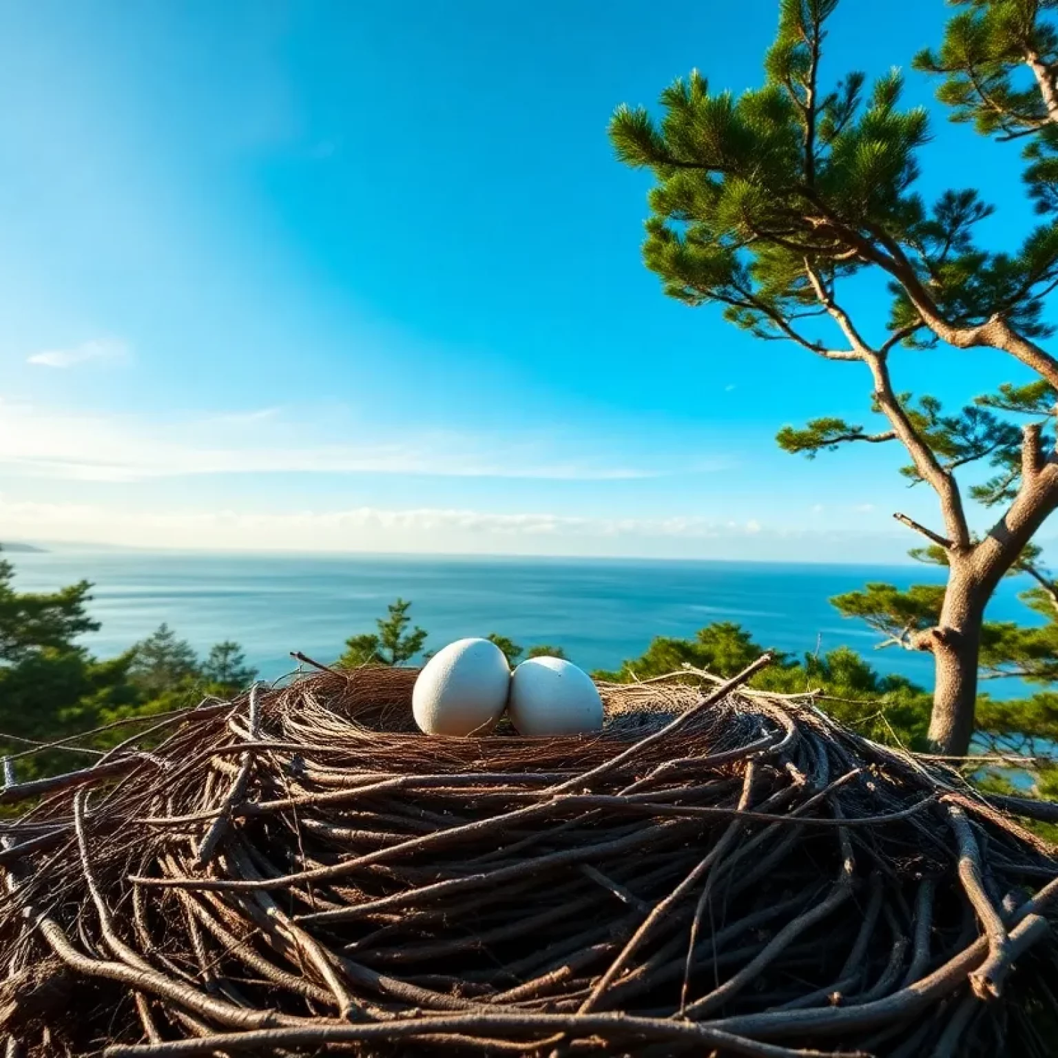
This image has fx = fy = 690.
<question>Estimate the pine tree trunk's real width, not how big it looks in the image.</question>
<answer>Looks like 18 cm.</answer>
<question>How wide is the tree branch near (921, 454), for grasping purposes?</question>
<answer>The tree branch near (921, 454): about 11 cm.</answer>
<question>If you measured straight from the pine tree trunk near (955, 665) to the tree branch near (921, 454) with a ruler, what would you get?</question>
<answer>Close to 93 cm.</answer>
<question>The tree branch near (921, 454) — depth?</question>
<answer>Roughly 309 cm from the viewpoint.</answer>
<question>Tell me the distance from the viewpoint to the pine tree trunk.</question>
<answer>I'd estimate 283 cm.</answer>
